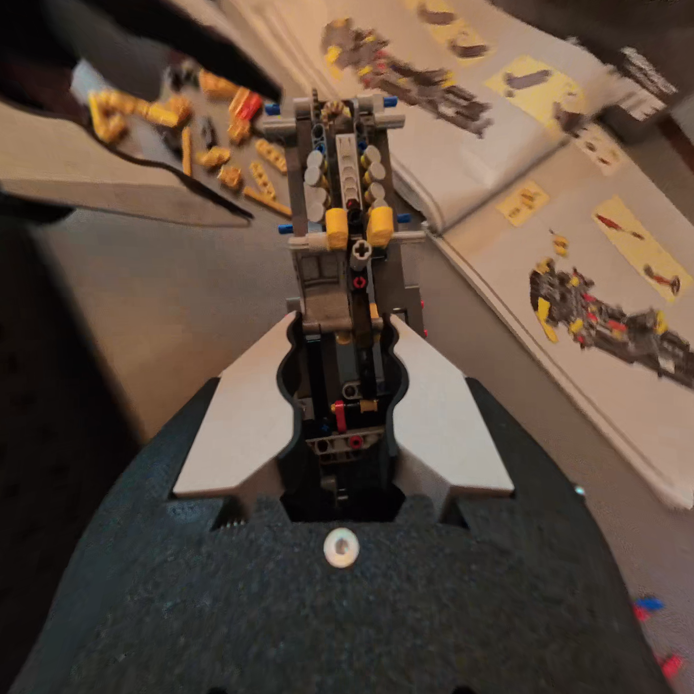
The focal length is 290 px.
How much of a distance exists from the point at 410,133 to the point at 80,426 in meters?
0.302

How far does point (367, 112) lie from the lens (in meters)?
0.137

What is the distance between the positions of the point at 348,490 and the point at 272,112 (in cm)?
16.8

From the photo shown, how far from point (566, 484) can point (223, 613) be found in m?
0.069

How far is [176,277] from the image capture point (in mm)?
205

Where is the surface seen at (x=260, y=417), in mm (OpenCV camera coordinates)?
(-23, 19, 79)

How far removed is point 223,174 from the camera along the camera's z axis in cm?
21.2

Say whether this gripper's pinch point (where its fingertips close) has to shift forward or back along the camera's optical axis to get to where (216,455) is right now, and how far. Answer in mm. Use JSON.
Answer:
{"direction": "back", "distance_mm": 83}

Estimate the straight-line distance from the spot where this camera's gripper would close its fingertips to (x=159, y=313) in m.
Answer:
0.136

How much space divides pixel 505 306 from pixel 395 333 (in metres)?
0.146

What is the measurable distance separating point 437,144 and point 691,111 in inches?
10.35

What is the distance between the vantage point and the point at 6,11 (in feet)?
0.297

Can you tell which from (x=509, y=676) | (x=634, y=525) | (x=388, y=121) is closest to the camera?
(x=509, y=676)

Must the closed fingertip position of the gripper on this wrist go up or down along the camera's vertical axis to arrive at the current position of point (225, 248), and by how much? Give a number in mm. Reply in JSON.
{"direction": "up", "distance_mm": 57}

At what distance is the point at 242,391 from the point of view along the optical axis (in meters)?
0.088

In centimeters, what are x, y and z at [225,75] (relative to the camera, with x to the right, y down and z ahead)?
(-4.2, -9.4, 10.1)

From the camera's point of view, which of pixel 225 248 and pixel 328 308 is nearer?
pixel 328 308

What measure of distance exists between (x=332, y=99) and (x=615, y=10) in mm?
218

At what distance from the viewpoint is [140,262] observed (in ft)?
0.669

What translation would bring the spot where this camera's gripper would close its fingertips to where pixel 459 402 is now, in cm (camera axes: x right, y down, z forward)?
(3.3, 3.1, -6.8)

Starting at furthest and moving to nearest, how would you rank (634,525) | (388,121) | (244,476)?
(634,525), (388,121), (244,476)

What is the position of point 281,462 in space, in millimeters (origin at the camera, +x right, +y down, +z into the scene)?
(-15, 27, 69)

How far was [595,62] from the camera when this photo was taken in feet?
0.762

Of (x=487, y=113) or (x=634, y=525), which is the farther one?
(x=487, y=113)

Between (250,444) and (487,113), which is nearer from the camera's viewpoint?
(250,444)

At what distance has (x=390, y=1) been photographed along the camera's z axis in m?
0.258

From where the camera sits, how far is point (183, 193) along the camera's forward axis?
0.305 ft
